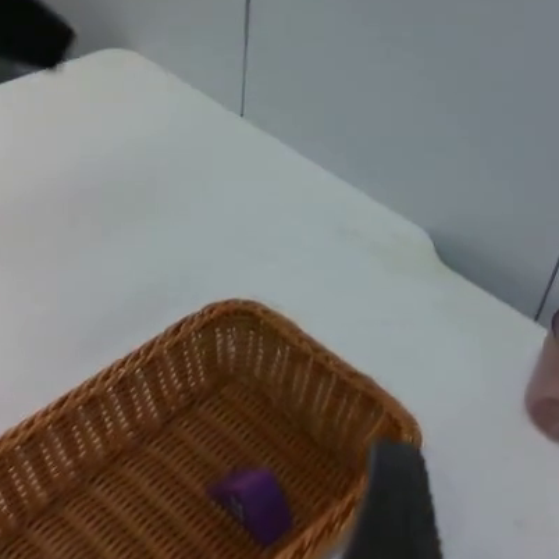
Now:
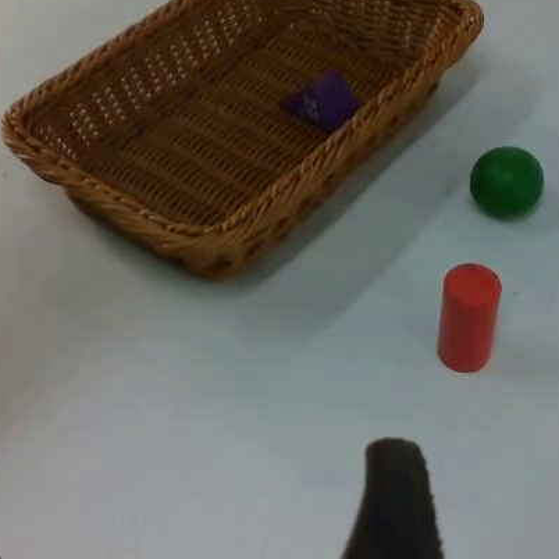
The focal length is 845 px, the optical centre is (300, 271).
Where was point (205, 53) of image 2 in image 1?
[138, 414]
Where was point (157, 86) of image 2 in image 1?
[81, 453]
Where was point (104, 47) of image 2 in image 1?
[32, 421]
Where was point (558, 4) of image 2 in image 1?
[497, 391]
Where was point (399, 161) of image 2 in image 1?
out of view
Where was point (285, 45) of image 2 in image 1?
[223, 405]
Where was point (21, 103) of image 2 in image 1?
out of view
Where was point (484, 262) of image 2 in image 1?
out of view
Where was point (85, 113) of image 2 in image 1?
out of view
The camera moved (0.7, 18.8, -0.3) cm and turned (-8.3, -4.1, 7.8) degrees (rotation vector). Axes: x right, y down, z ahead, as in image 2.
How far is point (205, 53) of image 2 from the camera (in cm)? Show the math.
In image 1: (138, 414)
Lens distortion: small
Corrected for the turn = (138, 414) rotated by (8.3, 4.1, -7.8) degrees = (214, 306)
Parallax in y = 306 - 53 = 253 px
Pixels from centre = 306 - 271 = 35 px
Depth = (focal length × move down - pixels from centre × move ahead) / parallax = (845 × 18.8 - 35 × (-0.3)) / 253 = (15886 - (-10.5)) / 253 = 15896.5 / 253 = 62.8 cm
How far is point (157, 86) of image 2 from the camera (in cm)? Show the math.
In image 1: (81, 453)
Lens distortion: small
Corrected for the turn = (81, 453) rotated by (8.3, 4.1, -7.8) degrees = (166, 349)
Parallax in y = 349 - 86 = 263 px
Pixels from centre = 349 - 271 = 78 px
Depth = (focal length × move down - pixels from centre × move ahead) / parallax = (845 × 18.8 - 78 × (-0.3)) / 263 = (15886 - (-23.4)) / 263 = 15909.4 / 263 = 60.5 cm
